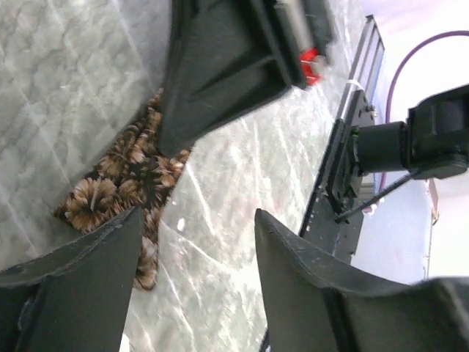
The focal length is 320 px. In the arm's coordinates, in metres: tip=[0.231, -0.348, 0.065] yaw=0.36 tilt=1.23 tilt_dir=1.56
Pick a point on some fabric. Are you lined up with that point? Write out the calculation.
Fabric: at (133, 177)
Where the gripper would land if lowered vertically: (153, 217)
Offset right in the image ≈ -0.012 m
Offset up in the image ≈ 0.021 m
Image right, in the arm's axes = (cos(yaw), sin(yaw)) = (cos(0.36), sin(0.36)) = (0.936, 0.352)
Image up, in the arm's axes = (-sin(yaw), cos(yaw)) = (-0.352, 0.936)
Move = offset right × image right + offset up × image up = -0.012 × (0.936, 0.352) + 0.021 × (-0.352, 0.936) = (-0.019, 0.015) m
New position = tip + move = (0.231, -0.348) + (-0.019, 0.015) = (0.212, -0.333) m
Distance to move = √((-0.019)² + 0.015²) = 0.024 m
Lined up (within 0.02 m)? 0.024 ≥ 0.02, so no
